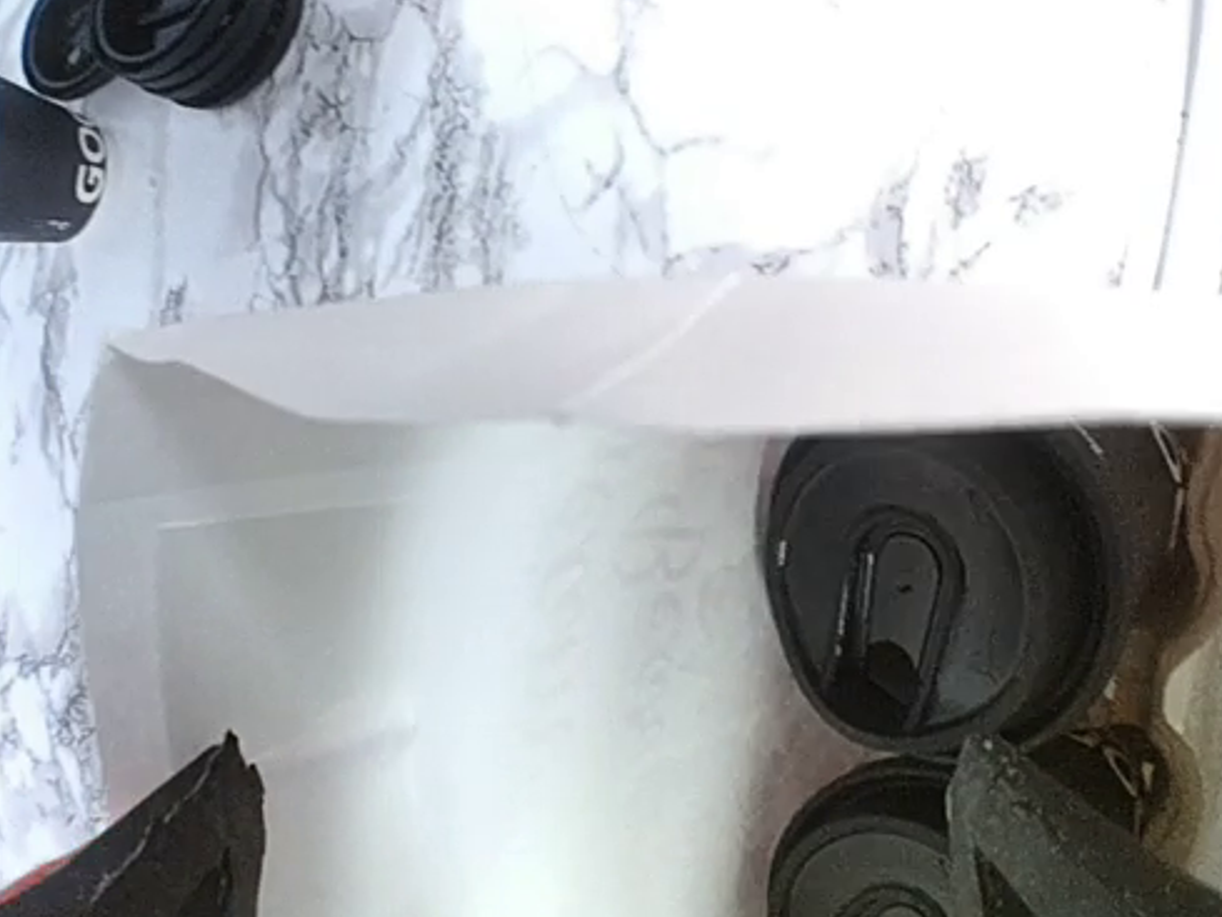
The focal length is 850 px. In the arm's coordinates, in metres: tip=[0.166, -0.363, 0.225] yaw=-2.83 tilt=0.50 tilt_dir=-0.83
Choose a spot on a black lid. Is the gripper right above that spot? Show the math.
Black lid: at (66, 68)
Going straight down, the gripper lands at: (735, 519)
Gap right in the picture ≈ -0.332 m
Gap up in the picture ≈ 0.221 m
Picture right, in the arm's axes = (cos(yaw), sin(yaw)) = (cos(-2.83), sin(-2.83)) = (-0.952, -0.307)
Picture up, in the arm's axes = (-sin(yaw), cos(yaw)) = (0.307, -0.952)
Move = gap right × picture right + gap up × picture up = -0.332 × (-0.952, -0.307) + 0.221 × (0.307, -0.952) = (0.384, -0.108) m
Target = tip + move = (0.166, -0.363) + (0.384, -0.108) = (0.550, -0.471) m
Length of the move = √(0.384² + (-0.108)²) = 0.399 m
Lined up (within 0.02 m)? 0.399 ≥ 0.02, so no
